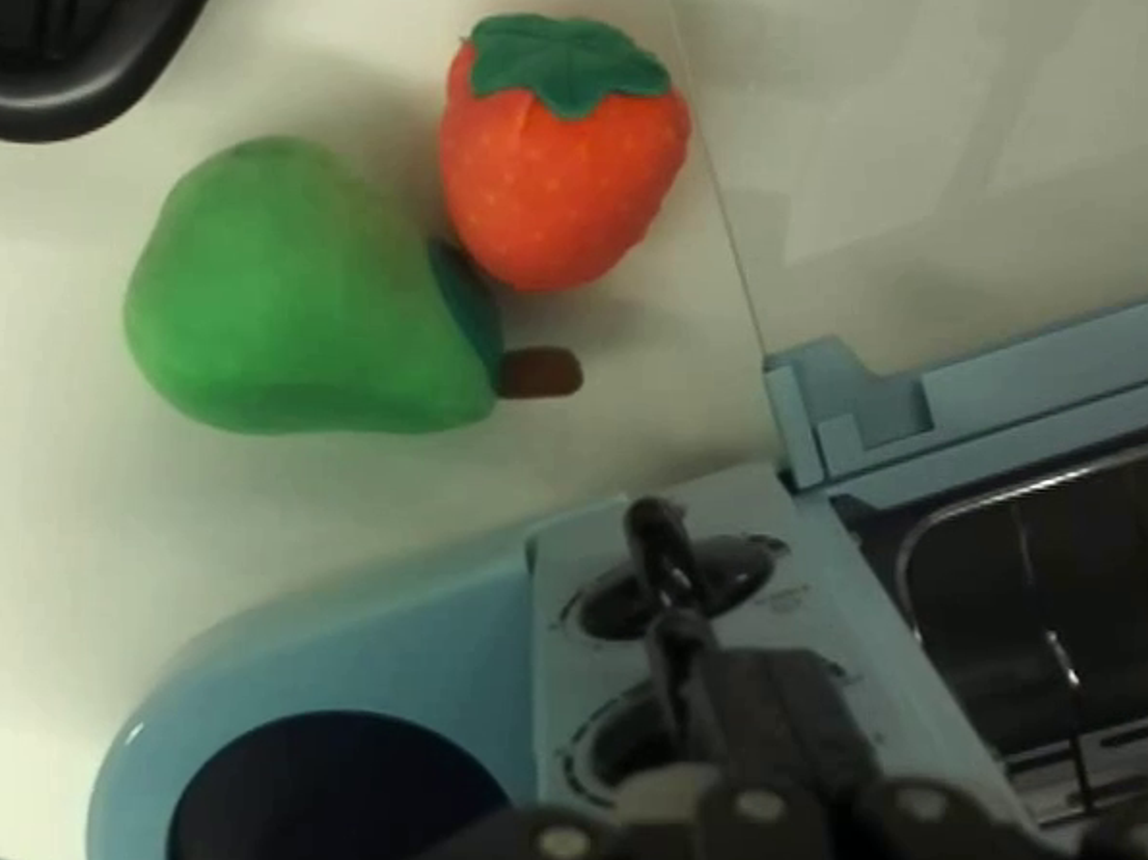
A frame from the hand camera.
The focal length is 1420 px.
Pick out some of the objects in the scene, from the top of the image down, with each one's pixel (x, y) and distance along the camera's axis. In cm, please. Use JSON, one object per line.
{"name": "red toy strawberry", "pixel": [562, 141], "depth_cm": 27.5}
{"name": "green toy pear", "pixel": [273, 290], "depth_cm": 27.7}

